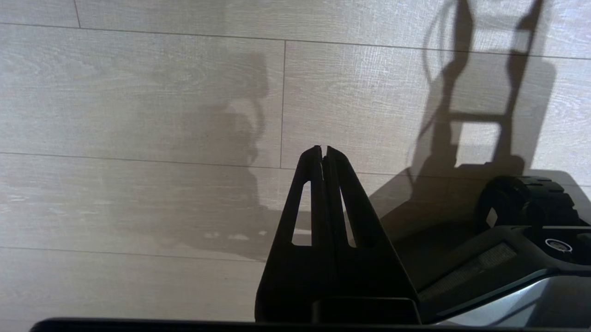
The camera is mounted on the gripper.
1. From this vantage point, how far off is the point at (272, 224)? Reply in plain English.
The camera is separated from the point at (272, 224) by 55.4 centimeters.
2. Quick one: depth of the point at (84, 211)? Reply in plain English.
The point at (84, 211) sits 55.2 centimeters from the camera.
3. Please report the distance between the lens and the point at (233, 233). Reply in plain English.
The point at (233, 233) lies at roughly 56.1 centimeters from the camera.
4. When you look at this picture and think about how far things are from the camera, which would you say is nearer, the point at (385, 48) or the point at (501, 314)? Reply in plain English.
Depth-wise, of the point at (385, 48) and the point at (501, 314), the nearer is the point at (501, 314).
5. What's the depth of the point at (96, 186) in this frame? Reply in plain English.
The camera's distance to the point at (96, 186) comes out to 53.0 centimeters.
6. Looking at this photo, what's the depth of the point at (231, 116)? Reply in plain English.
The z-distance from the camera to the point at (231, 116) is 47.5 centimeters.
